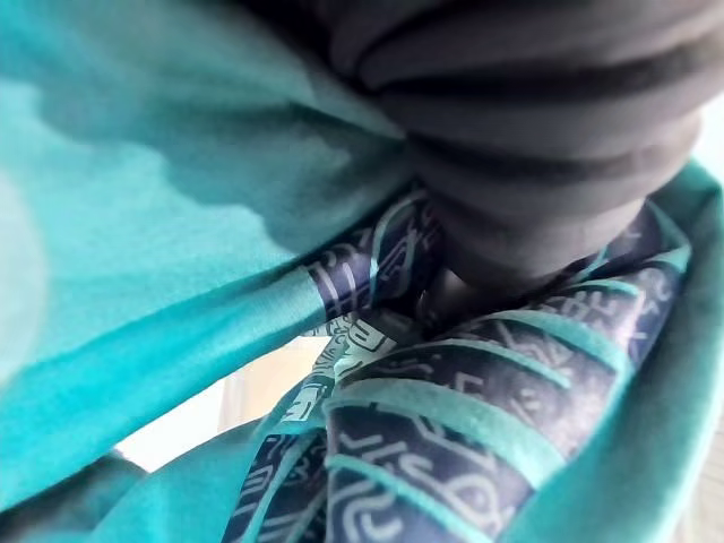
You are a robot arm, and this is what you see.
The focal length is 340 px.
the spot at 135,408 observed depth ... 7 cm
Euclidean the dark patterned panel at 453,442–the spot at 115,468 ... 10 cm
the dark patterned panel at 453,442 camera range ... 5 cm
